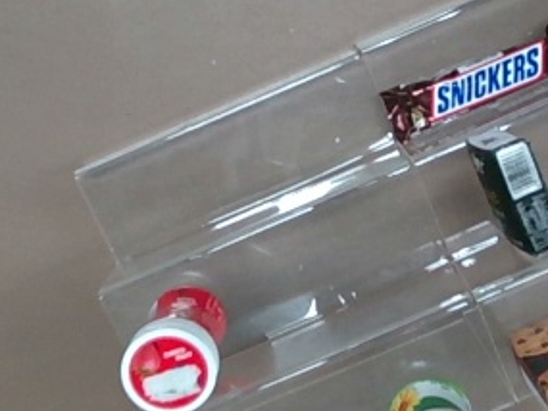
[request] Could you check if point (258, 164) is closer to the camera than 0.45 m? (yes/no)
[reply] no
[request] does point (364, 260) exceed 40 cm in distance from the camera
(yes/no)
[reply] yes
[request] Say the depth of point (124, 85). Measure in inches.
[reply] 22.8 in
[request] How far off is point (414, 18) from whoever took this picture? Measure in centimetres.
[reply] 56.2 cm
